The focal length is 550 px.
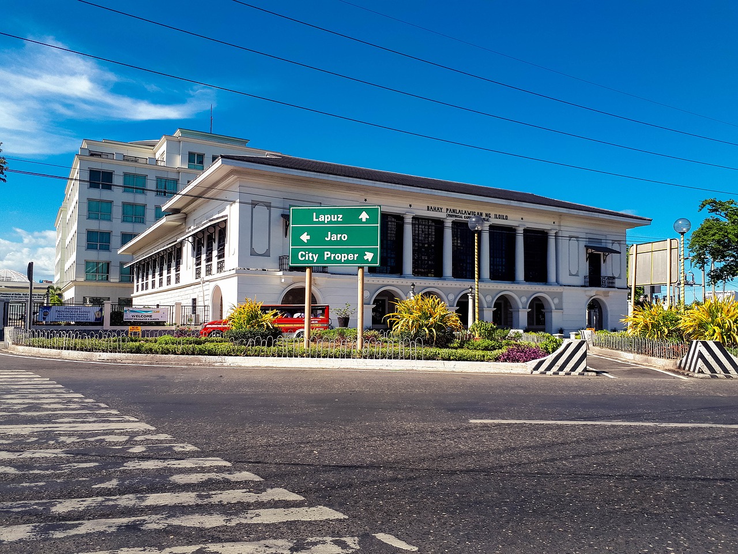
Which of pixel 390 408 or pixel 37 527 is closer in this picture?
pixel 37 527

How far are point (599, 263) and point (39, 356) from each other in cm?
3985

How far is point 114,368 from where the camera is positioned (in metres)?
15.6

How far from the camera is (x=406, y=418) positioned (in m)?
8.18

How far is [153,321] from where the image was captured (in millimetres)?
33250

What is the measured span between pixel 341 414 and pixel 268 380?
193 inches

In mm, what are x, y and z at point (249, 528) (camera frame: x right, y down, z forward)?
(-868, 1830, 4020)

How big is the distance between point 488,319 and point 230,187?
20215 millimetres

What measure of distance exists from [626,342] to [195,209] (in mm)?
29911

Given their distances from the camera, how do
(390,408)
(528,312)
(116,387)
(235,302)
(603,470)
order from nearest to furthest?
1. (603,470)
2. (390,408)
3. (116,387)
4. (235,302)
5. (528,312)

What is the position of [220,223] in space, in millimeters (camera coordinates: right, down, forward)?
(-9205, -3307, 34188)

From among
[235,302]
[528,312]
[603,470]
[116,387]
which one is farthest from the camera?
[528,312]

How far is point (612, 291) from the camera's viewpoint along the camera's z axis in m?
44.1

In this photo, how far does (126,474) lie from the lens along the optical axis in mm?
5270

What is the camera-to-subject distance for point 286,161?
3650 centimetres

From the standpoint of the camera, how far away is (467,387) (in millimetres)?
12055

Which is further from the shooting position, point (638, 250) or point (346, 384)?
point (638, 250)

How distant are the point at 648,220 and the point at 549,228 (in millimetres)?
10037

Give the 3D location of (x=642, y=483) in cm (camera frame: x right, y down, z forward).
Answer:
(255, 193, 515)

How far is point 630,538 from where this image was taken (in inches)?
155

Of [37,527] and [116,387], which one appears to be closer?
[37,527]

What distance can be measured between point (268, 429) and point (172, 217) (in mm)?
37061

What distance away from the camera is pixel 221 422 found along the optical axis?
7.81 meters
